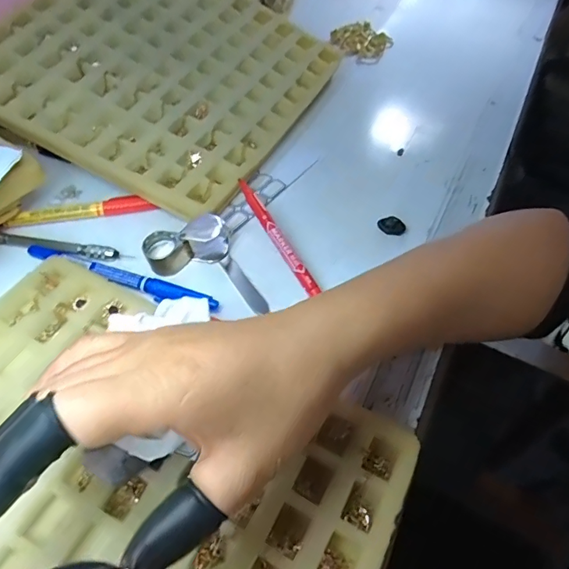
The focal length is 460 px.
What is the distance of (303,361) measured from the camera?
18.0cm

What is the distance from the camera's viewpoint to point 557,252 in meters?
0.269

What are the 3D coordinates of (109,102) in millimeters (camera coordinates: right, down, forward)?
(-143, -149, 371)

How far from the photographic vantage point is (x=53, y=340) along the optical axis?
0.268 meters

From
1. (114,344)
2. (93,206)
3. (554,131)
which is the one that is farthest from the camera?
(554,131)

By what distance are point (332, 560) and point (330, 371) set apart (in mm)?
94

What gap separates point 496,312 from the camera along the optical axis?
0.887 ft

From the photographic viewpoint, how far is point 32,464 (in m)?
0.140

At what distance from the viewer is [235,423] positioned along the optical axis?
16.1cm

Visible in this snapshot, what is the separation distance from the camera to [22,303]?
0.282m

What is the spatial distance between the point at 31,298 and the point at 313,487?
0.202 metres

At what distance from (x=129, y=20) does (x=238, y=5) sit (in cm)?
11.3

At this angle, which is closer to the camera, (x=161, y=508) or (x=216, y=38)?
(x=161, y=508)

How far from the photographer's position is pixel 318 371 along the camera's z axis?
0.593 ft

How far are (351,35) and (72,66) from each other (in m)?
0.308

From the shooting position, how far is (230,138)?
0.375m

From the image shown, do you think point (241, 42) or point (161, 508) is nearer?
point (161, 508)

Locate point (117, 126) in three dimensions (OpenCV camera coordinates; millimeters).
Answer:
(-133, -125, 359)

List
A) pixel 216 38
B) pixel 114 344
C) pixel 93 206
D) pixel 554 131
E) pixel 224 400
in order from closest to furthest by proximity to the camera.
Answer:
pixel 224 400
pixel 114 344
pixel 93 206
pixel 216 38
pixel 554 131

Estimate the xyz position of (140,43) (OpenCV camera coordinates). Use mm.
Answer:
(-129, -216, 404)

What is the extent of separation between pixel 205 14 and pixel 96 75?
0.136m

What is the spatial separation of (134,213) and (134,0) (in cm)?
23.4

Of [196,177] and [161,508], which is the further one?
[196,177]
